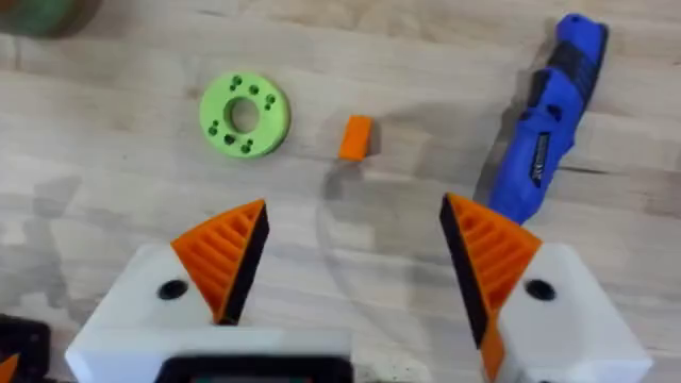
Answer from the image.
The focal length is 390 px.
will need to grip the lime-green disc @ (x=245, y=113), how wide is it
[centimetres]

About 9.1 centimetres across.

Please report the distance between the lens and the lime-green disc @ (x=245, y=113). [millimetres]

410 millimetres, roughly.

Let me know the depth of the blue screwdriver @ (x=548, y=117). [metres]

Maybe 0.349 metres.

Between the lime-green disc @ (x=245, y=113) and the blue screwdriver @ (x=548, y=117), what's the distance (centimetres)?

Somewhere around 29.5 centimetres.

